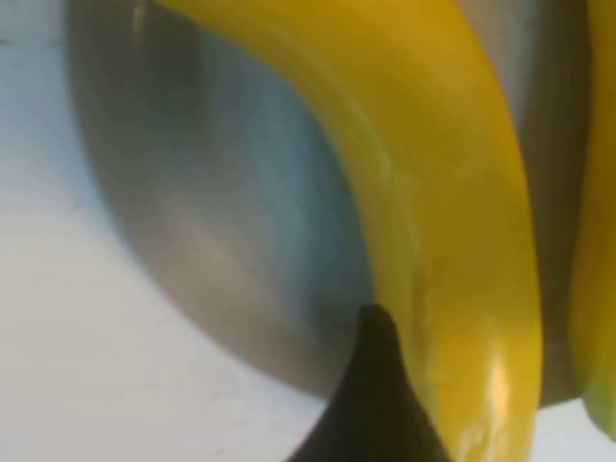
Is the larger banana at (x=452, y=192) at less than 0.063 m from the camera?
No
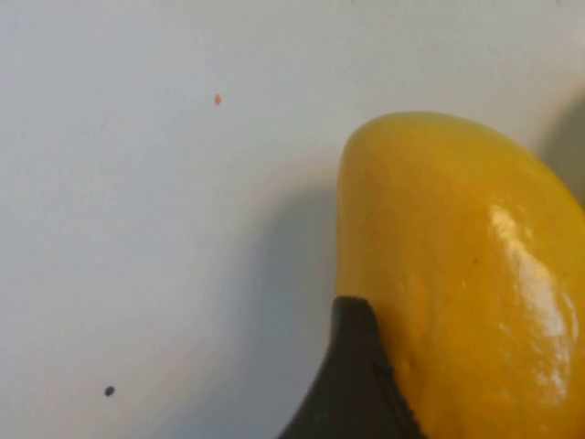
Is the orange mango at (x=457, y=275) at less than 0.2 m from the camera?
Yes
